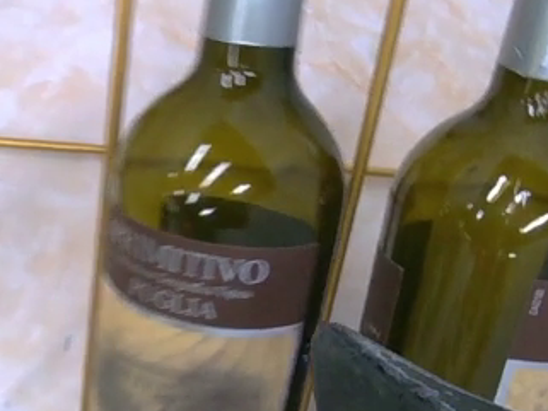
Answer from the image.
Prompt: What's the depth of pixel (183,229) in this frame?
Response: Estimated at 0.21 metres.

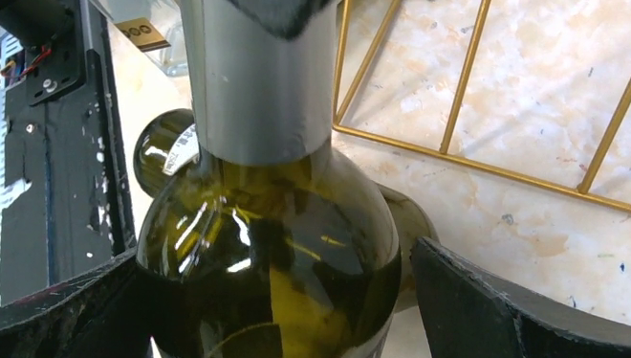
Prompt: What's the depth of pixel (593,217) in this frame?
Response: Estimated at 0.25 metres.

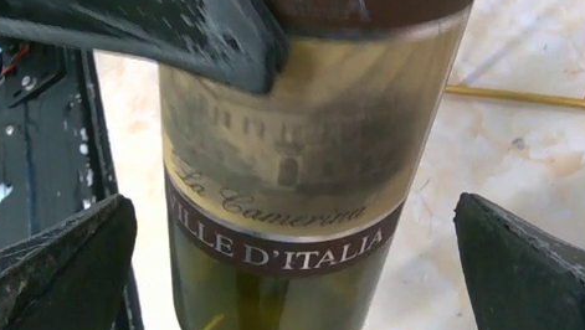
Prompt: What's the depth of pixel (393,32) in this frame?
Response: Estimated at 0.10 metres.

